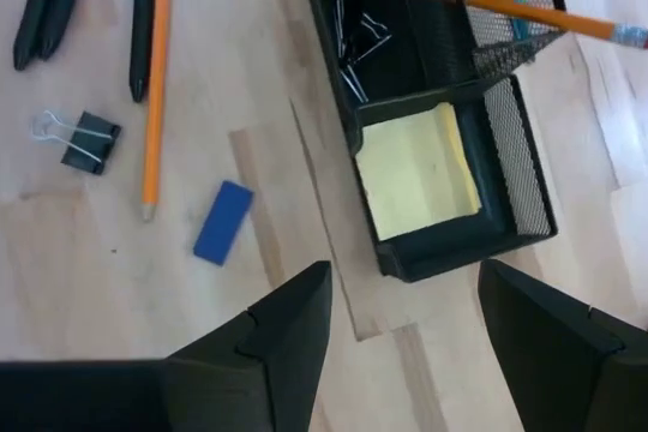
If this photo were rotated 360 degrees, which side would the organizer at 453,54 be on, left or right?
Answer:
Right.
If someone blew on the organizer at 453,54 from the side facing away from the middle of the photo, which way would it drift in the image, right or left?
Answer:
Left.
